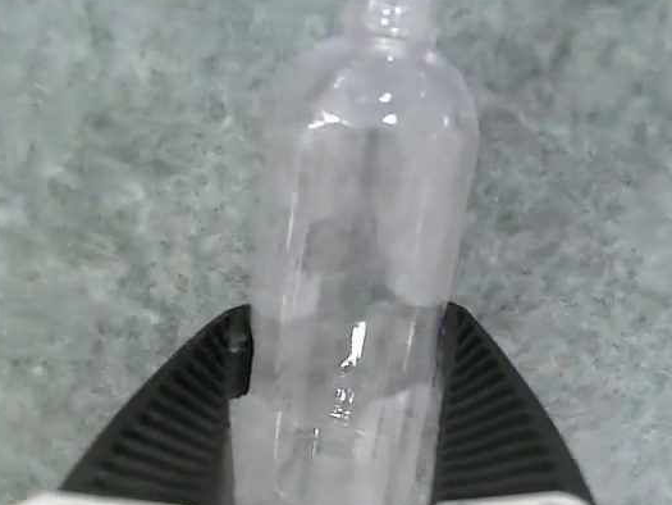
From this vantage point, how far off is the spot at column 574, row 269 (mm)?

150

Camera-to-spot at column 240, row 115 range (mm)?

133

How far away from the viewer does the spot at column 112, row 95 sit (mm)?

131

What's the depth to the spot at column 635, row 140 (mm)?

142

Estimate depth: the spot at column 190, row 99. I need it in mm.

132

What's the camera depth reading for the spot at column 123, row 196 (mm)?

136

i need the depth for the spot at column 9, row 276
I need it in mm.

139

